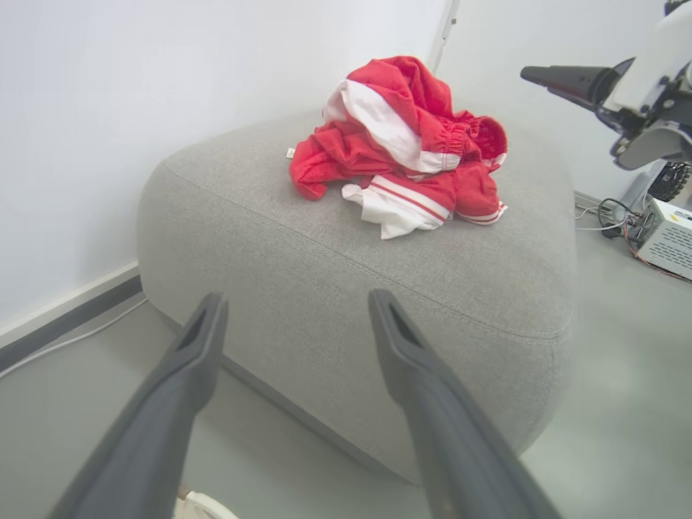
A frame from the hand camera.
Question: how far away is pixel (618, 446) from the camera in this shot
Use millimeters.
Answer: About 649 mm.

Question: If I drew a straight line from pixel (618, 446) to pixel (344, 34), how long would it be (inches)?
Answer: About 40.4 in.

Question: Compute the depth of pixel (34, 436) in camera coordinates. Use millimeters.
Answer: About 416 mm.

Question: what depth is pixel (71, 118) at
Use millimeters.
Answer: About 404 mm.

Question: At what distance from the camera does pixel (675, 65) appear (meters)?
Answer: About 0.216 m.

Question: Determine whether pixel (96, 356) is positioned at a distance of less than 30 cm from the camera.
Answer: No.

